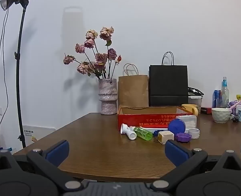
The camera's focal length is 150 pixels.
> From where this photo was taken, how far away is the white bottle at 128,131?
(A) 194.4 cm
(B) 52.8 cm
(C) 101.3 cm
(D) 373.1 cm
B
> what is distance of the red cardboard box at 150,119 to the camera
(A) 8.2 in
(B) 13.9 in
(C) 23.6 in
C
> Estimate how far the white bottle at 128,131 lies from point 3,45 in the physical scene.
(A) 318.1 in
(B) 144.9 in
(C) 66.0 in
C
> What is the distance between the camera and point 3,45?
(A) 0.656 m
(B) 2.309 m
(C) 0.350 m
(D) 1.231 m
D
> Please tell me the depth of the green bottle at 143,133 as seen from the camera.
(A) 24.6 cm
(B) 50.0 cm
B
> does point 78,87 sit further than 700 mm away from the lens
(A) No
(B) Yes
B
